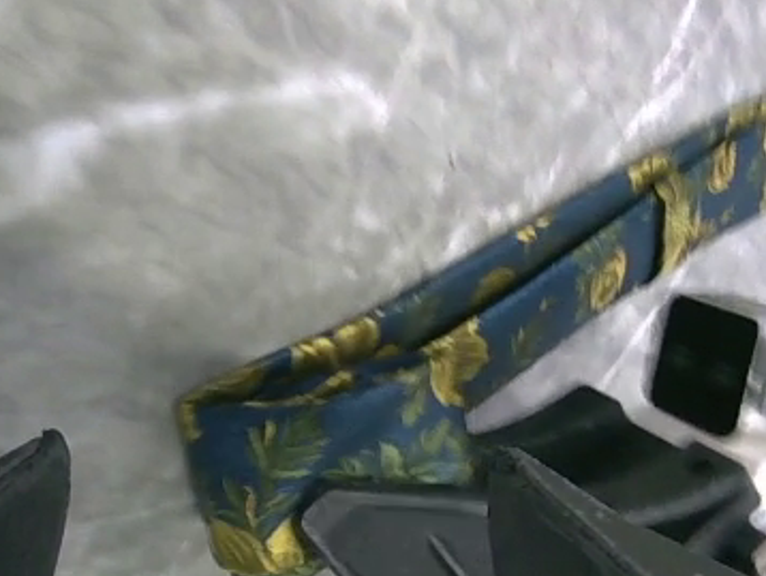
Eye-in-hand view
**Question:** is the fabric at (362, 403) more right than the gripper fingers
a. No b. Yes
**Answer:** b. Yes

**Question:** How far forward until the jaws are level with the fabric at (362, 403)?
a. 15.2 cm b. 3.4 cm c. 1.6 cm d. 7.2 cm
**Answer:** b. 3.4 cm

